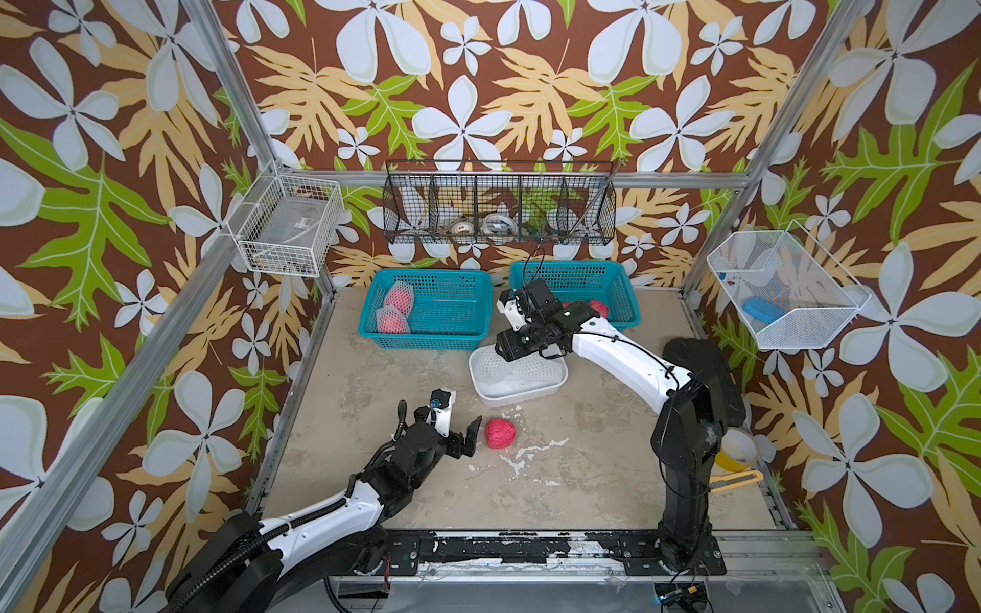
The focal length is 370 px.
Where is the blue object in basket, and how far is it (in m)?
(762, 309), 0.802 m
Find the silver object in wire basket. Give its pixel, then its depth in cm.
(499, 225), 98.9 cm
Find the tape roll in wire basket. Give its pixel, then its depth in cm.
(459, 228), 97.9 cm
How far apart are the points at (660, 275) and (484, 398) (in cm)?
74.4
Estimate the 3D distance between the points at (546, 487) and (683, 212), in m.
0.825
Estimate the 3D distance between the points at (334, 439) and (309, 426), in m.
0.077
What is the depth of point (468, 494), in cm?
83.8
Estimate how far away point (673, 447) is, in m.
0.515
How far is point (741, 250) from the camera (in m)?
1.018
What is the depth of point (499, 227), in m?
0.976
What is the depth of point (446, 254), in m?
1.166
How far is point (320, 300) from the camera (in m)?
1.237
